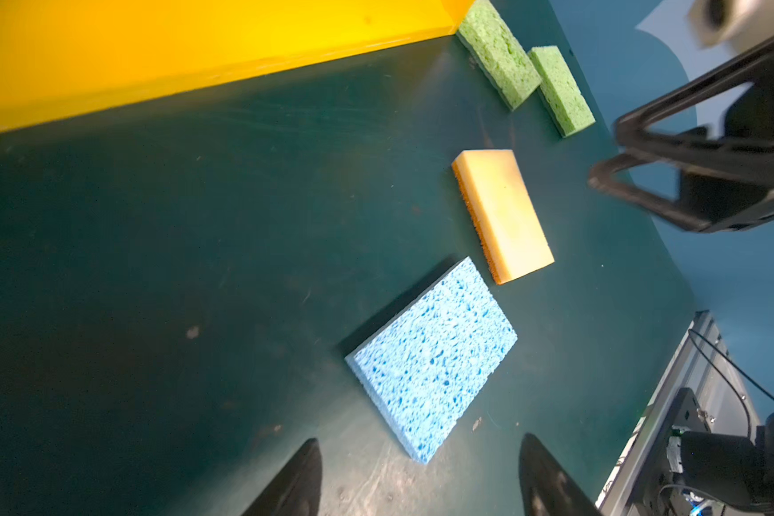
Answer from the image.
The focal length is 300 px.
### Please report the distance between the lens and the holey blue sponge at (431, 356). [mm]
198

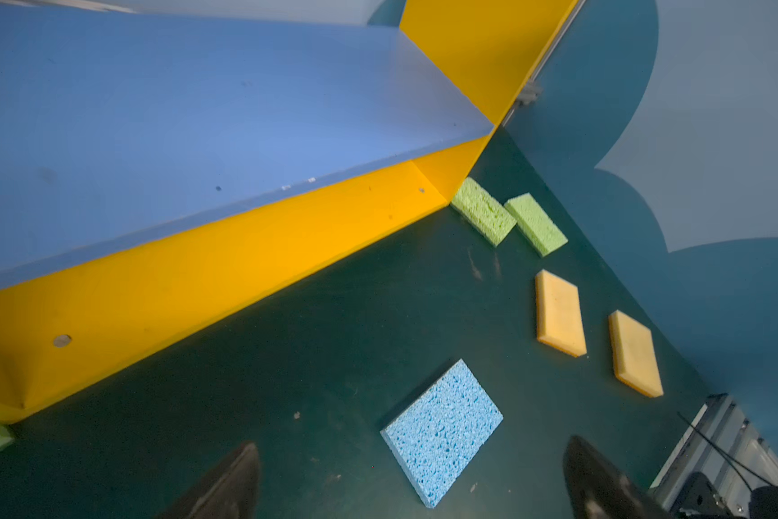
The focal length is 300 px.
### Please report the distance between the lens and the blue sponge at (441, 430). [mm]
303

